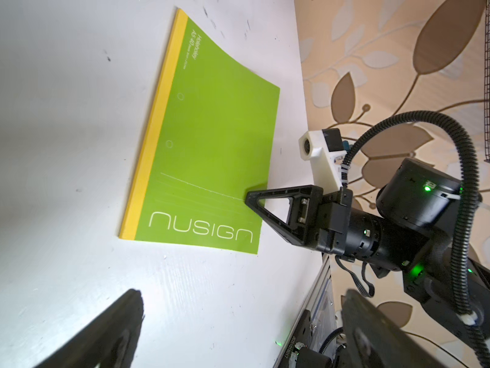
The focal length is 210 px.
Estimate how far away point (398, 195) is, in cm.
23.5
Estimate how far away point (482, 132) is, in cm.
39.3
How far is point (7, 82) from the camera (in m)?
0.112
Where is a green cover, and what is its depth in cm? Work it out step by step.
Pixel: (212, 159)
Edge pixels: (196, 245), (239, 63)
Size in pixels = √((239 − 196)² + (245 − 63)²) = 187 px
Physical size ≈ 22.9 cm
Distance from the camera = focal length × physical size / size in pixels = 210 × 22.9 / 187 = 25.7 cm
